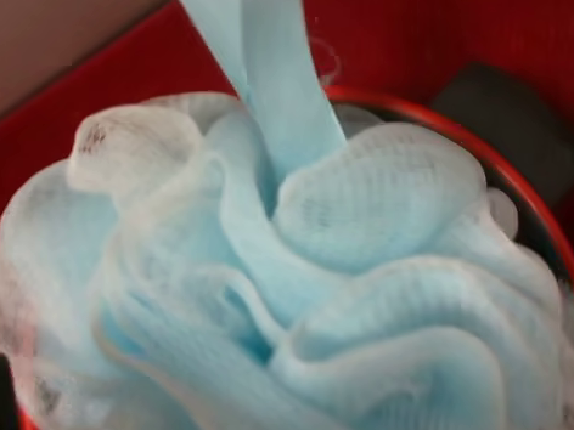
does the spot at pixel (344, 418) exceed 25 centimetres in distance from the camera
(Y/N)
Answer:
N
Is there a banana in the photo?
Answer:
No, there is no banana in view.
distance camera the point at (512, 129)
Answer in centimeters. Roughly is fine.
Answer:
24
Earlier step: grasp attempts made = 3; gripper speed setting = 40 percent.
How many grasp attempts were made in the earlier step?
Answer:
3 grasp attempts were made.
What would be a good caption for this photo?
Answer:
A close-up of soft, pale blue mesh folds bunched up in front of a red background.
Is it the spot at pixel (343, 281) or the spot at pixel (426, 62) that's farther from the camera?
Answer:
spot at pixel (426, 62)
What's the distance from my viewpoint to the spot at pixel (489, 162)? Answer in centimeters. Roughly is fine.
Answer:
21
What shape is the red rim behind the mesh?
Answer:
The red rim is curved, like part of a circle.
